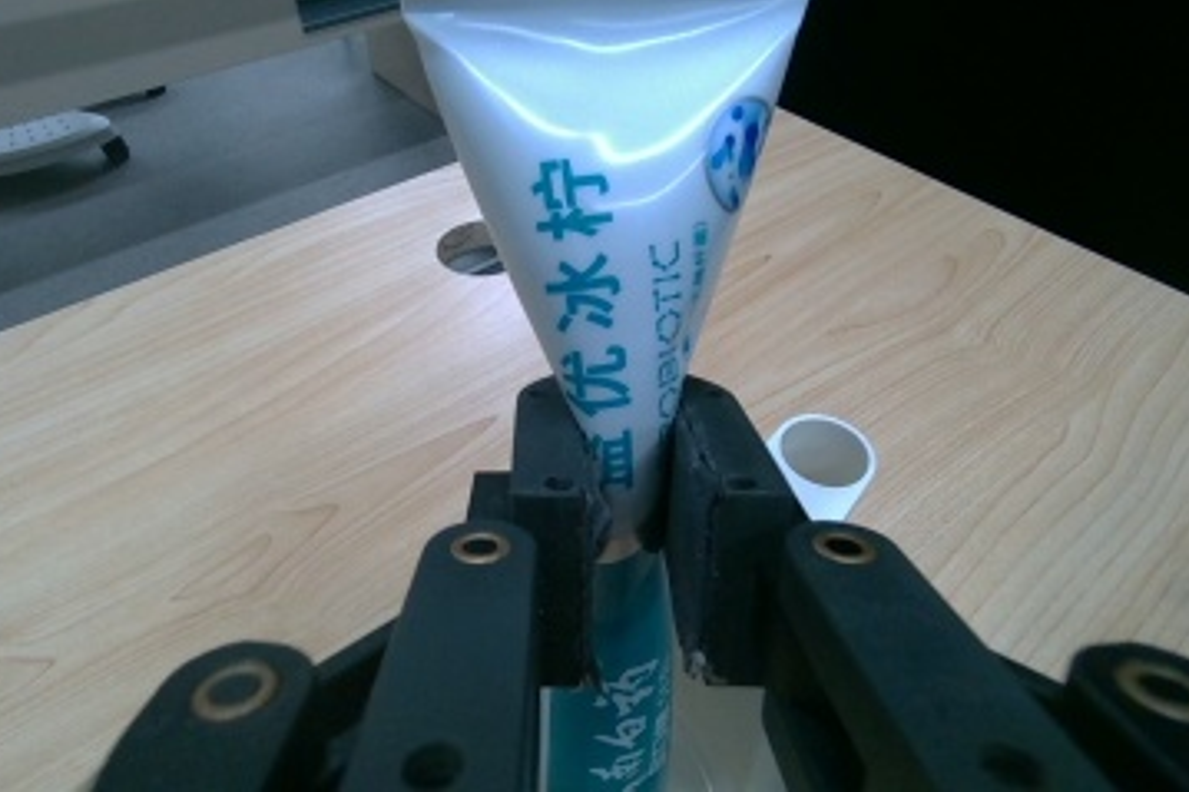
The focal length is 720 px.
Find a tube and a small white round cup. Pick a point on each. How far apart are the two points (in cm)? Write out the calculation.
Tube: at (601, 94), depth ≈ 7.1 cm
Small white round cup: at (823, 449), depth ≈ 17.0 cm
Gap across the image ≈ 7.3 cm
Depth gap = 17.0 − 7.1 = 9.9 cm
Distance = √(gap across the image² + depth gap²) = √(7.3² + 9.9²) = 12.3 cm
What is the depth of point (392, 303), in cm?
35.1
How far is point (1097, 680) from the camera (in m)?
0.057
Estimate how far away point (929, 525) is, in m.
0.261
